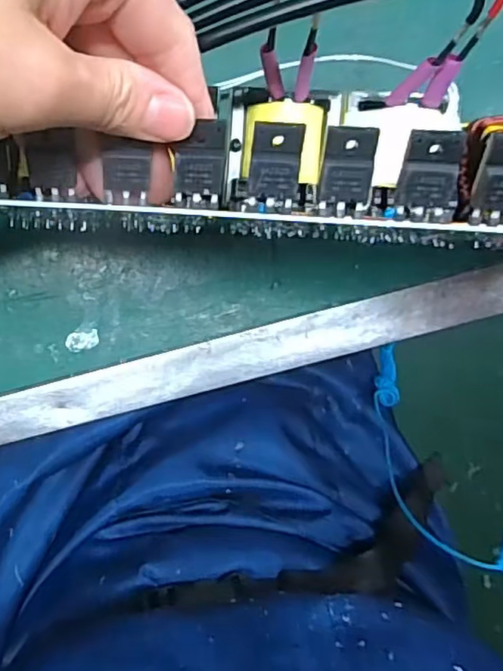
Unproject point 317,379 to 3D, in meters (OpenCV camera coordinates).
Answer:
(0.043, 0.030, 0.479)

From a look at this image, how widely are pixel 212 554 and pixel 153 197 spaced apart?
0.785 ft

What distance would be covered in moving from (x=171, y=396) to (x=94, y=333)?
52mm

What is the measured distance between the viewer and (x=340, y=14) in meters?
0.30

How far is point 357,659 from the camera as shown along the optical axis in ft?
0.83

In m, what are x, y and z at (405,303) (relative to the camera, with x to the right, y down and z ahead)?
(0.072, -0.018, 0.321)

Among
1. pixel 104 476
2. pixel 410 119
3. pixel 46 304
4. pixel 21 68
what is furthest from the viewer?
pixel 104 476

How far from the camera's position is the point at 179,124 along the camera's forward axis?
16.5 cm

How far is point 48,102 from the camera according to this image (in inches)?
4.92

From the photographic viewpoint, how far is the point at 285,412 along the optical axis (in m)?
0.44

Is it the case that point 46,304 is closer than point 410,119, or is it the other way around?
point 410,119

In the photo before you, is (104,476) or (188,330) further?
(104,476)

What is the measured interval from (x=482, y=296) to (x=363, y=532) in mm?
163

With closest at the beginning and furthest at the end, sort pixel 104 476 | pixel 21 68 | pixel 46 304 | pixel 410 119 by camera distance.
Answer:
1. pixel 21 68
2. pixel 410 119
3. pixel 46 304
4. pixel 104 476

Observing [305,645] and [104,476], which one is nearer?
[305,645]

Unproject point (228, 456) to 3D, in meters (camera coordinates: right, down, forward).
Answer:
(-0.021, 0.077, 0.404)

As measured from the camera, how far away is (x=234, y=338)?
1.017 ft

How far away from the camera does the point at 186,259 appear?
30.9 centimetres

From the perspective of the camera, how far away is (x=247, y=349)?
1.021 feet

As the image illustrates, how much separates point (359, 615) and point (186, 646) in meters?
0.07

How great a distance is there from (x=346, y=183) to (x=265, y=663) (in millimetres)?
180

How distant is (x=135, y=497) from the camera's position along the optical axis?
15.42 inches

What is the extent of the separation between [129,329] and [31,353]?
0.176 feet
